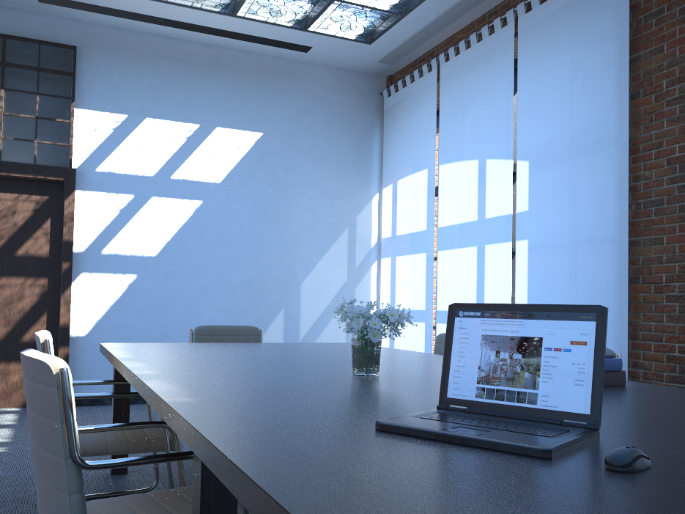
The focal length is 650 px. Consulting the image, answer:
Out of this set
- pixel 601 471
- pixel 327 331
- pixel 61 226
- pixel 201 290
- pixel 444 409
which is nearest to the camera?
pixel 601 471

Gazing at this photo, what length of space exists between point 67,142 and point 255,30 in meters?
2.28

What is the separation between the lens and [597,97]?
4943mm

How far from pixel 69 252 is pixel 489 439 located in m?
6.18

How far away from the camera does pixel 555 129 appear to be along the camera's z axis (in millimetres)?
5331

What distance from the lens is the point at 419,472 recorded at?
1035mm

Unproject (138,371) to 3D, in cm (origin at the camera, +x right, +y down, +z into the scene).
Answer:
(-79, 44, 248)

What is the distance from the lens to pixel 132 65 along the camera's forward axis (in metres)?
7.04

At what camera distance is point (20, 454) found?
4446 mm

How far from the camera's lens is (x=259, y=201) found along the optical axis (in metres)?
7.53

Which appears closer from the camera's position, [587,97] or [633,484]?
[633,484]

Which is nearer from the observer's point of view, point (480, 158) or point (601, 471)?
point (601, 471)

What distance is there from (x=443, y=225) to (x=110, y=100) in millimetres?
3753

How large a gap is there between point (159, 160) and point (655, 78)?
487 cm

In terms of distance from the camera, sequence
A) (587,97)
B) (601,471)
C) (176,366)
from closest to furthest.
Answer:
(601,471), (176,366), (587,97)

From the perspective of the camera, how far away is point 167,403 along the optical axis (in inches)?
66.6

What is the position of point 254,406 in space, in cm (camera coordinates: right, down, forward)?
(-23, 39, 168)

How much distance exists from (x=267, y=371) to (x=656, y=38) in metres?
3.74

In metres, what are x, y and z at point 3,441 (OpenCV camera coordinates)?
(-2.57, 1.40, 4.85)

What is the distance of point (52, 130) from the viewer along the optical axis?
663 cm

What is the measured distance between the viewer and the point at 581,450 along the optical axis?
4.05ft

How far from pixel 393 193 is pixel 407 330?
1.67 meters

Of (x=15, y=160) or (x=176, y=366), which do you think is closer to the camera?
(x=176, y=366)
